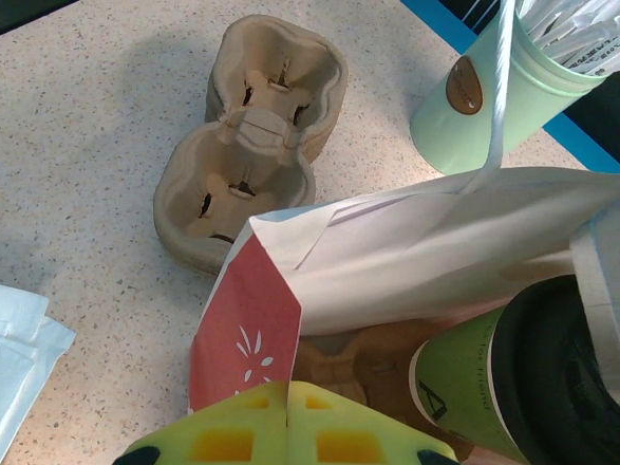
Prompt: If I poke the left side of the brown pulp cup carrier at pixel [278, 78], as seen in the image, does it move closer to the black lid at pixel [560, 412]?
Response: yes

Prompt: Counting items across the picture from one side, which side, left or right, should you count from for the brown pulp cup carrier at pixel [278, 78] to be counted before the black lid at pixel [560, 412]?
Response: left

